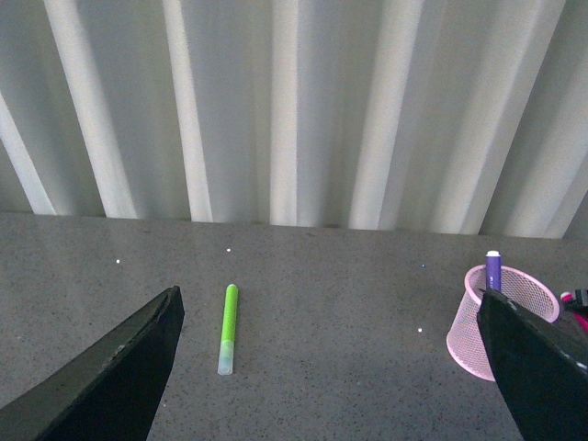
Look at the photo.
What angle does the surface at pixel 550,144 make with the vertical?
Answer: Around 3°.
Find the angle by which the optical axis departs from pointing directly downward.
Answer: Around 60°.
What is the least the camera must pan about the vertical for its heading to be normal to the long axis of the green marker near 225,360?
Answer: Around 86°.
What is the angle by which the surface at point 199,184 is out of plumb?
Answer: Around 7°.
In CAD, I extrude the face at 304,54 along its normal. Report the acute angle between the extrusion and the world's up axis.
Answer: Around 88°.
